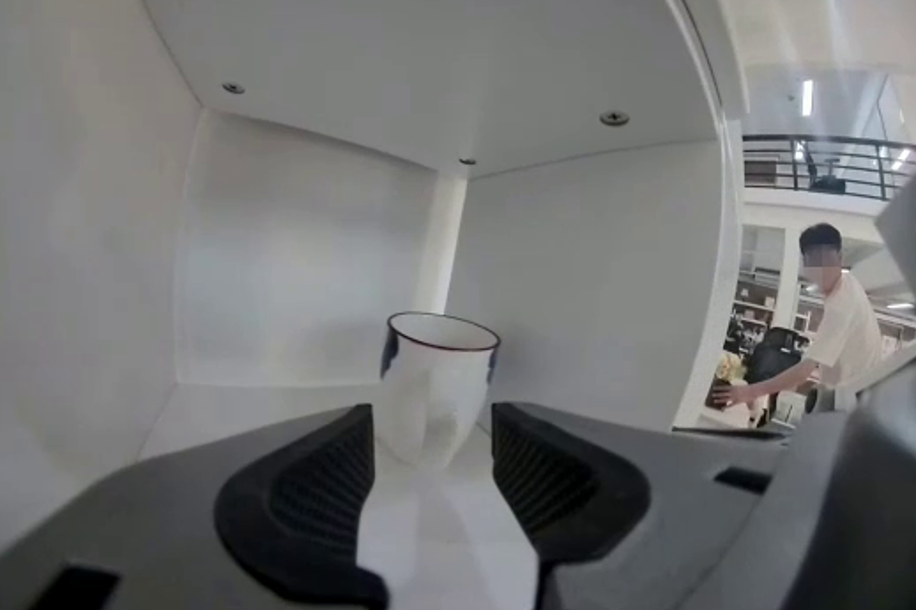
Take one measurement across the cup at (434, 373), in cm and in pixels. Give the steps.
Real span ≈ 10.9 cm
Endpoints: (414, 463), (447, 317)
Span in the image = √((447 − 414)² + (463 − 317)²) = 150 px
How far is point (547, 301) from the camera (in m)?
0.179
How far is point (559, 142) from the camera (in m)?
0.148
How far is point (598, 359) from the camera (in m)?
0.141
